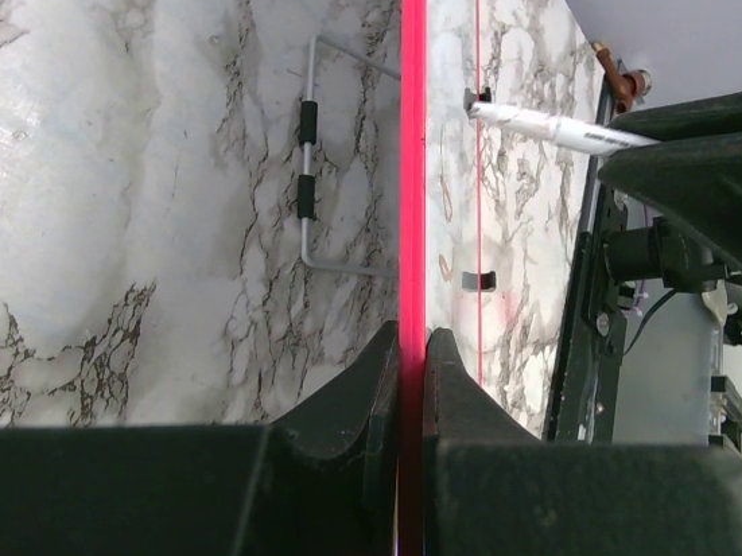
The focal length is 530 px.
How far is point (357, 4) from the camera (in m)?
0.377
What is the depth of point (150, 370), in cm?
25.0
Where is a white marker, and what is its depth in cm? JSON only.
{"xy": [579, 135], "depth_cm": 17.3}
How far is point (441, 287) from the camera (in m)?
0.413
